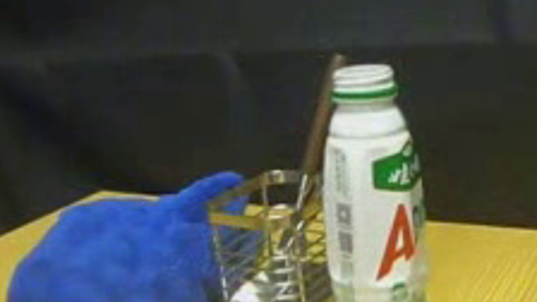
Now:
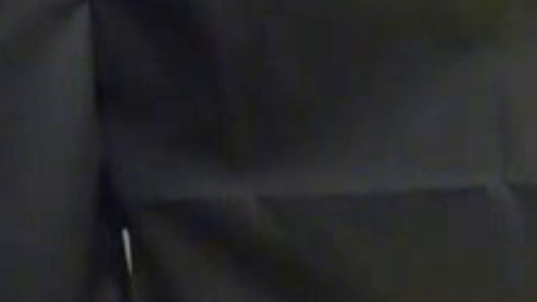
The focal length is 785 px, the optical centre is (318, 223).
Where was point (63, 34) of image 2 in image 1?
out of view
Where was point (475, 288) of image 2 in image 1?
[209, 154]
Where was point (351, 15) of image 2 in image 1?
out of view
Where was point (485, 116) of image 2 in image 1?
out of view
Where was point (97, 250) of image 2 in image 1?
out of view
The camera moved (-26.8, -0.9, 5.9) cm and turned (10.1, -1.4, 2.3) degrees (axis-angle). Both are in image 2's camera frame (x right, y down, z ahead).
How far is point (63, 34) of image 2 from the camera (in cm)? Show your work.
Match in image 1: out of view, so can't triangulate
Estimated depth ≈ 98.0 cm
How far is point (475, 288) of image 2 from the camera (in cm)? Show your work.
Match in image 1: (209, 154)
Lens distortion: too large to triangulate
Estimated depth ≈ 82.0 cm
